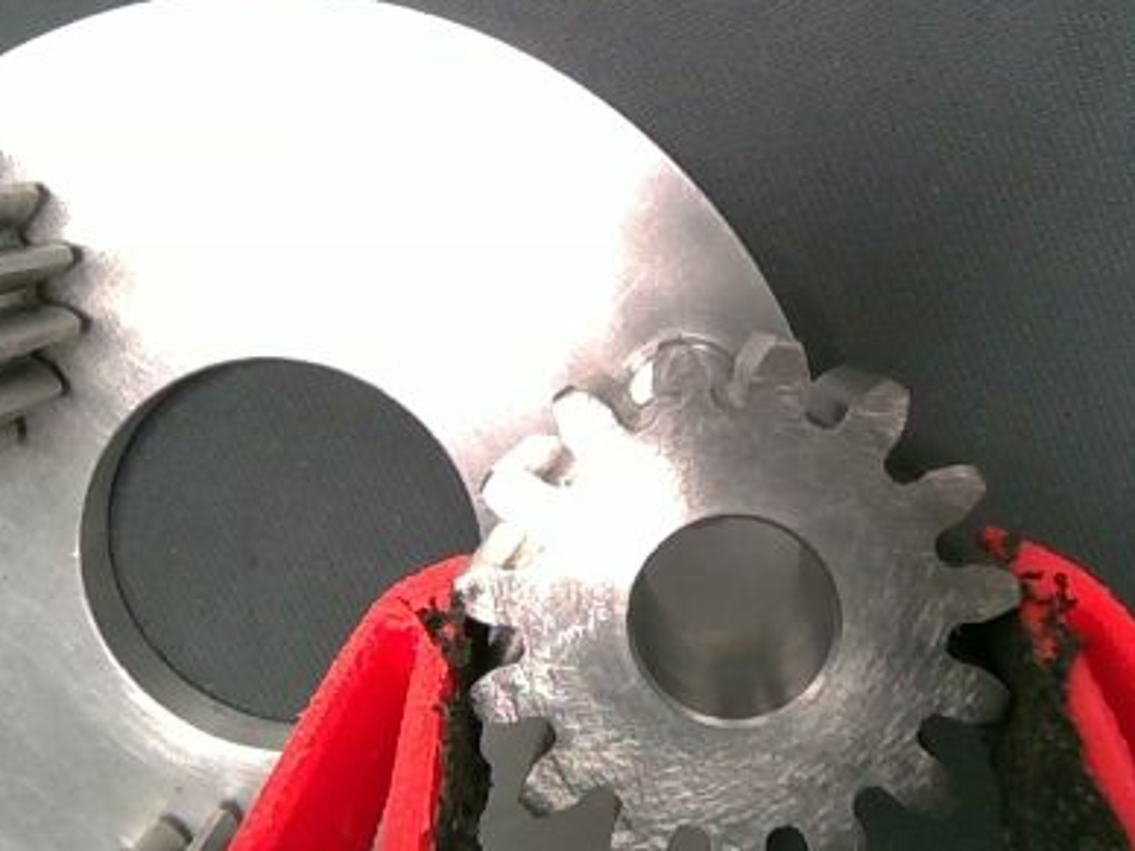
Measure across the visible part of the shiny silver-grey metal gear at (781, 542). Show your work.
True size ≈ 3.6 cm
Edge pixels: (610, 792), (892, 383)
Size in the image = √((892 − 610)² + (792 − 383)²) = 497 px
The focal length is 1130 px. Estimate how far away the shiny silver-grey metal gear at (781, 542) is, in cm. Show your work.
Depth = focal length × true size ÷ size in the image = 1130 × 3.6 ÷ 497 = 8.2 cm
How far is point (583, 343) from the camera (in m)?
0.14
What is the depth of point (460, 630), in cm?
8.1
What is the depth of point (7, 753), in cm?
14.6
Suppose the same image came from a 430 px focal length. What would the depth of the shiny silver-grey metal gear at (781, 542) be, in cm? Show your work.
Depth = focal length × true size ÷ size in the image = 430 × 3.6 ÷ 497 = 3.1 cm
